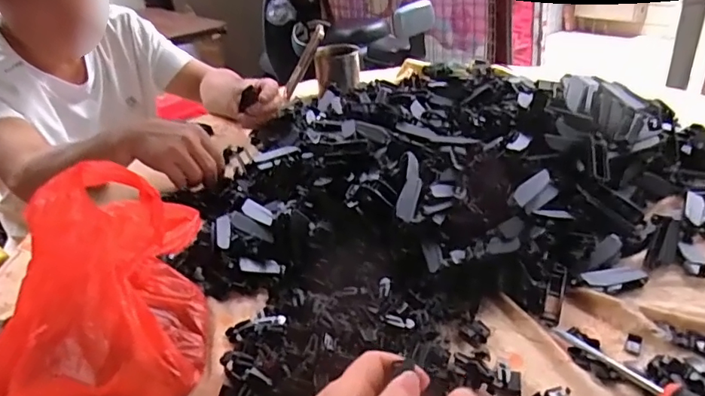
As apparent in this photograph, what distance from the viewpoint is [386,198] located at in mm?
540

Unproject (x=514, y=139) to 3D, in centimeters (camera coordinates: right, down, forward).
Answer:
(18.6, -6.7, 58.4)

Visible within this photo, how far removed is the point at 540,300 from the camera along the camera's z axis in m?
0.47

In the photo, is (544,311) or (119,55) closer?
(544,311)

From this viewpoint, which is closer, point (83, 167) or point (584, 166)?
point (83, 167)

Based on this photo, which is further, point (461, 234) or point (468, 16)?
point (468, 16)

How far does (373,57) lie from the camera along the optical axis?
210.9 centimetres

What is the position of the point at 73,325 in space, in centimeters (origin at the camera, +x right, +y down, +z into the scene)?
(-20.2, 9.2, 36.7)

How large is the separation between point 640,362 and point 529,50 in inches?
84.29

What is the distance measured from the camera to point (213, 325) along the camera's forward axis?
48.0cm

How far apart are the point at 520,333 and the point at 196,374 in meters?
0.29

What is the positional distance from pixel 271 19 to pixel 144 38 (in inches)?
59.38

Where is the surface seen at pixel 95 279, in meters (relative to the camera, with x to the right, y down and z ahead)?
(-0.188, 0.060, 0.371)

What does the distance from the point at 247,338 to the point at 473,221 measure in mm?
251

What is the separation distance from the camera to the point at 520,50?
228.2 centimetres

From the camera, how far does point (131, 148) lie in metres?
0.67

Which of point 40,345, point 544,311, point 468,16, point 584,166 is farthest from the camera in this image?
point 468,16

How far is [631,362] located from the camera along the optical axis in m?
0.41

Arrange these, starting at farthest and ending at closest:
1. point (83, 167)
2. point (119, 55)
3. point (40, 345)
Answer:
point (119, 55), point (83, 167), point (40, 345)

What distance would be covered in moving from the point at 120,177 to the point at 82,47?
2.300 ft

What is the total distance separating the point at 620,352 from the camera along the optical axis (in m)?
0.42

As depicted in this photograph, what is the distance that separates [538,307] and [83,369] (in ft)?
1.26

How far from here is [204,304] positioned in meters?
0.50
